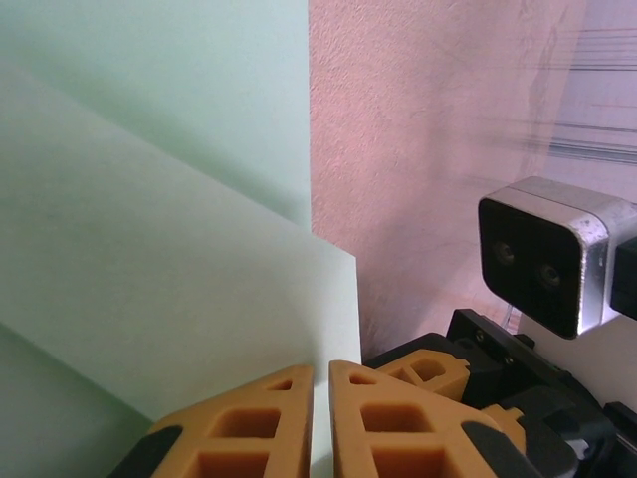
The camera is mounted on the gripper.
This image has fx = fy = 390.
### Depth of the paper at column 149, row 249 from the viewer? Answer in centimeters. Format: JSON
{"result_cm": 6}

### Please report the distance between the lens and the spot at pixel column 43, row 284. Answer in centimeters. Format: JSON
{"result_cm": 5}

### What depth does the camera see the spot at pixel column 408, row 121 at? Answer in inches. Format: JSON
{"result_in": 5}

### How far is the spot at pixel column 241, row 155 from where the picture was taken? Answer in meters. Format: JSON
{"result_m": 0.08}

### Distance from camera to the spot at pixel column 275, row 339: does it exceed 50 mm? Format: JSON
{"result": true}

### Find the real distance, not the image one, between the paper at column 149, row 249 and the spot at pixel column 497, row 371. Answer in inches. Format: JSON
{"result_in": 5}

